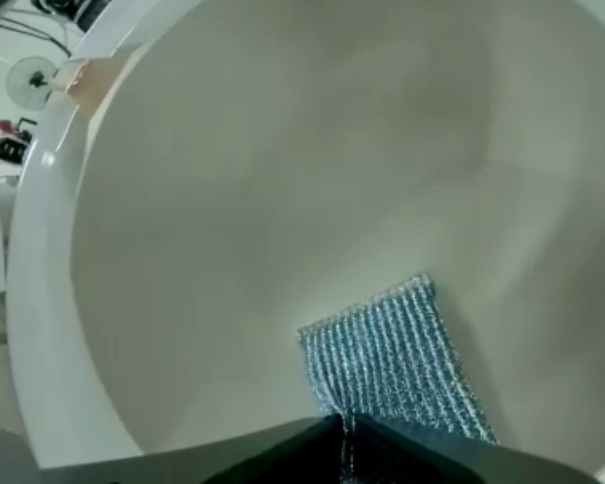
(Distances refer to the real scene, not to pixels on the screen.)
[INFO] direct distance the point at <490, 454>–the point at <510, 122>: 17 centimetres
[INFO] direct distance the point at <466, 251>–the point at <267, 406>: 16 centimetres
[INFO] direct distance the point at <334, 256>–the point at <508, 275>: 10 centimetres
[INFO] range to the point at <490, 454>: 4 centimetres
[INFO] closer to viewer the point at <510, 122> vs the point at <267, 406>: The point at <510, 122>
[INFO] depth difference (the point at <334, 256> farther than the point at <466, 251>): 3 centimetres
